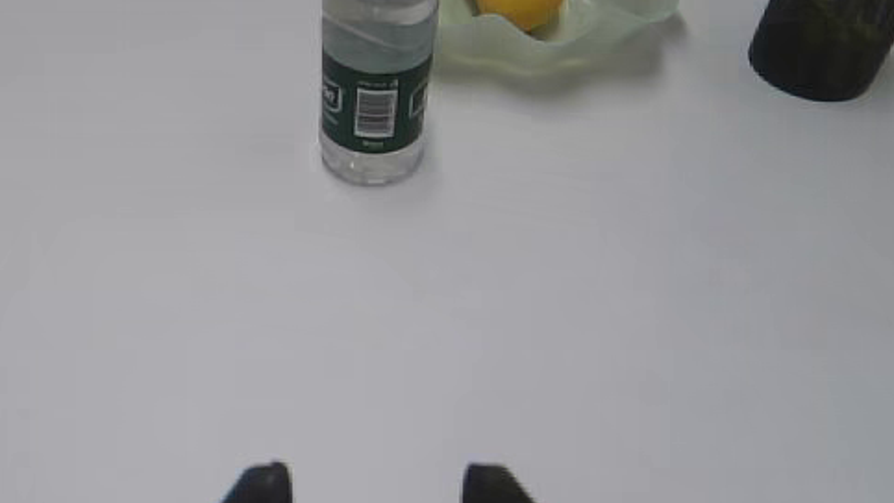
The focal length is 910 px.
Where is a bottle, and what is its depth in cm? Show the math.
Location: (380, 0)
Endpoints: (322, 29), (433, 31)
Size in pixels = √((433 − 322)² + (31 − 29)²) = 111 px
Real size ≈ 5.5 cm
Distance from the camera = focal length × real size / size in pixels = 910 × 5.5 / 111 = 45.1 cm
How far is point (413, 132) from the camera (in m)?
0.488
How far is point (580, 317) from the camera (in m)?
0.447
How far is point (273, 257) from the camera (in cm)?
46.6
